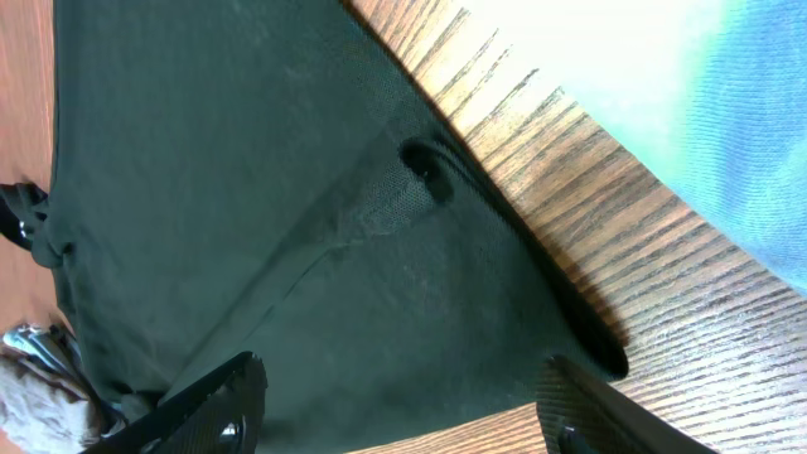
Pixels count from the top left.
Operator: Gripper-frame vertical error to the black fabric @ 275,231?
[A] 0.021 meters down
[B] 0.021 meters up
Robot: [A] 0.021 meters down
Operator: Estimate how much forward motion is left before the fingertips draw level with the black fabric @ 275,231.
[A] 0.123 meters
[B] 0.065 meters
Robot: [A] 0.123 meters
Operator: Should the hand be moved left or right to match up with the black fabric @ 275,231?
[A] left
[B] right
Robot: [A] left
